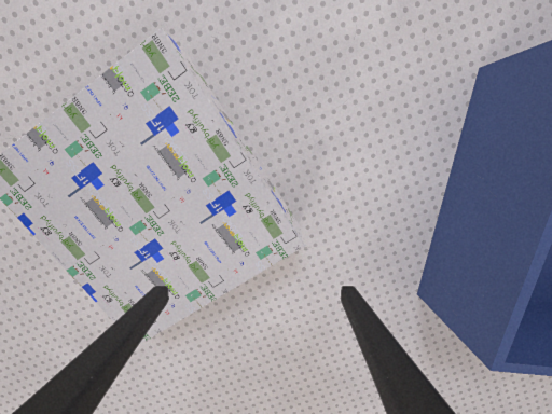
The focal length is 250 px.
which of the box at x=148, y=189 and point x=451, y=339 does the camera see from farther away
point x=451, y=339
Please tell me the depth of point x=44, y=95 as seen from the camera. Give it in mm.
approx. 187 millimeters
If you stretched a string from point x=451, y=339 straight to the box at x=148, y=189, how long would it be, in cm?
approx. 29.3 centimeters
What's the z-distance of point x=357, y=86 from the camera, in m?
approx. 0.187 meters
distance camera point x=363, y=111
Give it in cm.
approx. 19.1 centimeters
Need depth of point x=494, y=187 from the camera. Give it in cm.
approx. 16.1 centimeters
